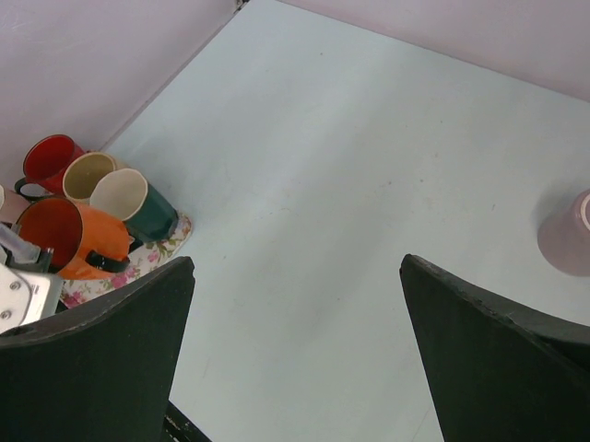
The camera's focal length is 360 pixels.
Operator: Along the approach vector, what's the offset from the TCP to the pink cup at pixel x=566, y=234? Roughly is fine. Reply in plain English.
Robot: To be level with the pink cup at pixel x=566, y=234, the gripper must still advance 17 cm.
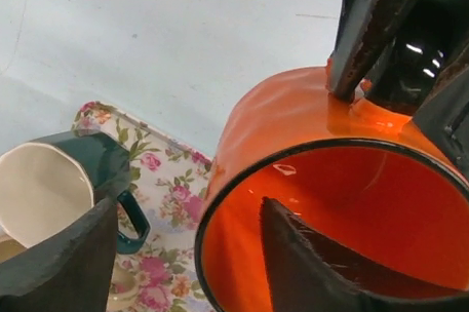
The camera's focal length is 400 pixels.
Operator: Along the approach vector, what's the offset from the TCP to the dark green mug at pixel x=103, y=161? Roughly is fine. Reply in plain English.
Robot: To be level with the dark green mug at pixel x=103, y=161, the gripper must still advance 12 cm.
